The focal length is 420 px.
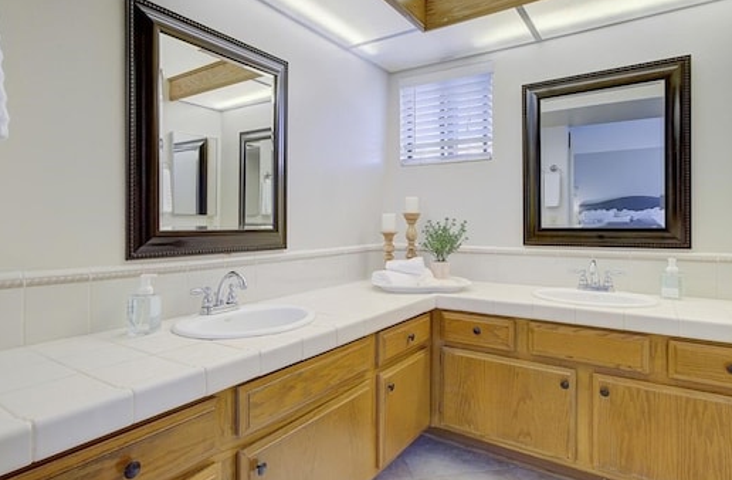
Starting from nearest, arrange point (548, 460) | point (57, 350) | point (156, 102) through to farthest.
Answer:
point (57, 350) → point (156, 102) → point (548, 460)

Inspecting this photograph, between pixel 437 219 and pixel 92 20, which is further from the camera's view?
pixel 437 219

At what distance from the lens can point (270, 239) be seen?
6.62ft

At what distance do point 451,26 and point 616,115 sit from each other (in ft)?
3.21

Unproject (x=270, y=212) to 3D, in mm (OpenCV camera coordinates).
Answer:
(-460, -135, 2025)

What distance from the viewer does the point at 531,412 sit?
197 centimetres

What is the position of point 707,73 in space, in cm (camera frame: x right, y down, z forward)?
(164, -80, 203)

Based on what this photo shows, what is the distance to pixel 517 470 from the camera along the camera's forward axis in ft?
6.91

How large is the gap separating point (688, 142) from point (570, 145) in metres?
0.51

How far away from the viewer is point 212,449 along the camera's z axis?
1112mm

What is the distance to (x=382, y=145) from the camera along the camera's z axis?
2890 millimetres

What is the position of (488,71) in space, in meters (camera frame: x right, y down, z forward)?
(0.75, -1.03, 2.57)

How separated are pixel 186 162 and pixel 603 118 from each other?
81.6 inches

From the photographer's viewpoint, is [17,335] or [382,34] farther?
[382,34]

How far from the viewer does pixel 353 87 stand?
2587 mm

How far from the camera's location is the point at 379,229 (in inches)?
114

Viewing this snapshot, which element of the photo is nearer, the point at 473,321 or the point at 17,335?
the point at 17,335

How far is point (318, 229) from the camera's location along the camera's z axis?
2.35 meters

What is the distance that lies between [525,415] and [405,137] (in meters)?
1.82

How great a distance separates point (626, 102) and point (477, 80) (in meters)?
0.84

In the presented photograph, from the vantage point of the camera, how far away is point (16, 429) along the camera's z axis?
75cm

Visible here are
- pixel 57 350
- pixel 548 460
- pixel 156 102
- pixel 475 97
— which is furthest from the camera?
pixel 475 97

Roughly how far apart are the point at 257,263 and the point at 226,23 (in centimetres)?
105
